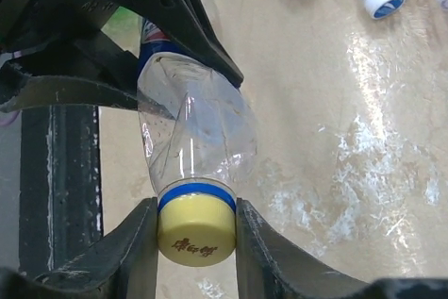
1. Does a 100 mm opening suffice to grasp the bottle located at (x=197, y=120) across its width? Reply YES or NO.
YES
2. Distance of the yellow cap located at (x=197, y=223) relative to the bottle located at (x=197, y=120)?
4.6 cm
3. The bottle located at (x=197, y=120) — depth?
15.3 cm
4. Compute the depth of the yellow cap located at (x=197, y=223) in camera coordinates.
12.7 cm
